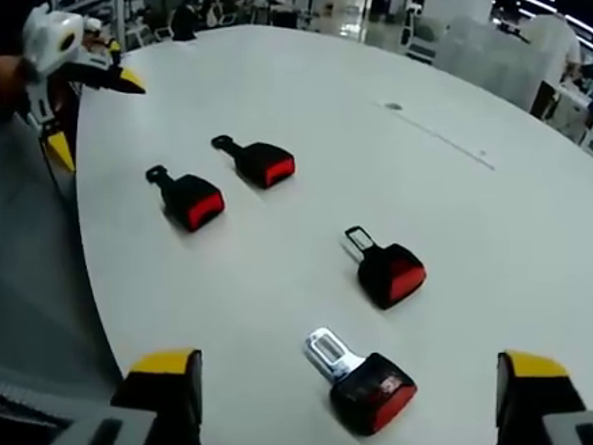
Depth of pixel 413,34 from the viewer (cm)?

Depth: 236.4 centimeters.

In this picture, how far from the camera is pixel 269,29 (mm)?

The depth is 1389 millimeters.

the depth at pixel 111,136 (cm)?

About 45.8 centimeters from the camera.

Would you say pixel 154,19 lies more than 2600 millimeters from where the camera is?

yes

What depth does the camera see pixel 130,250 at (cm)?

It's 27.2 centimeters away.

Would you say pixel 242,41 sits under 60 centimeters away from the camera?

no

